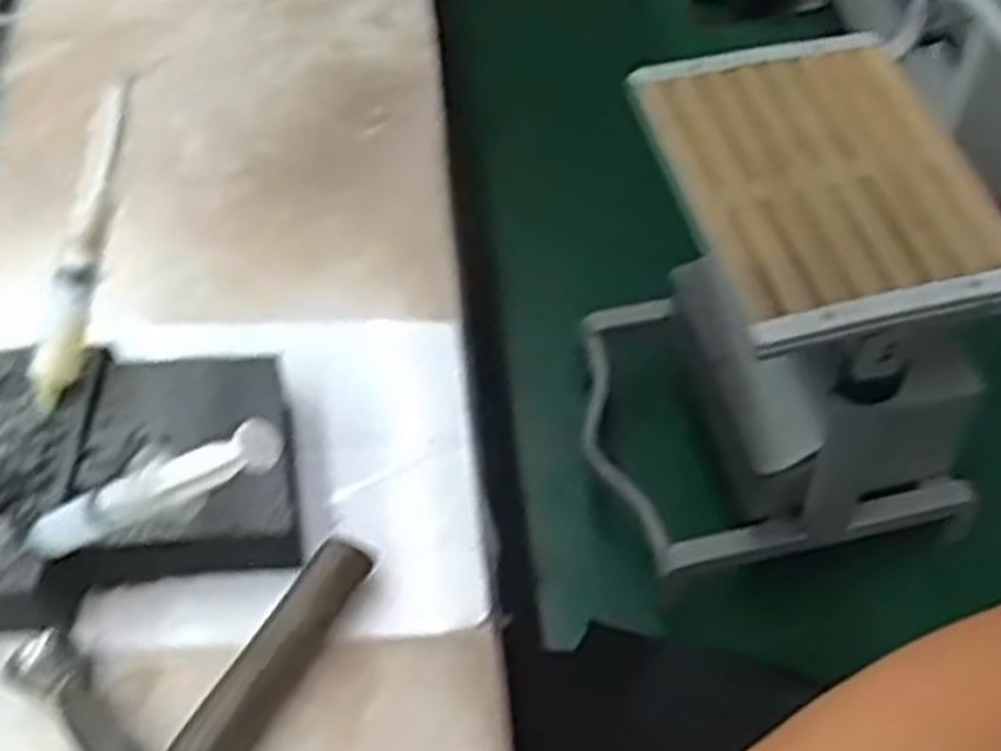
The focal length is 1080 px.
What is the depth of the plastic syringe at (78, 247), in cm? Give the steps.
Edges: (130, 80), (44, 413)
Real size ≈ 14.7 cm
Size in pixels = sqrt((130 - 44)^2 + (413 - 80)^2) = 344 px
Depth = focal length * real size / size in pixels = 1080 * 14.7 / 344 = 46.2 cm
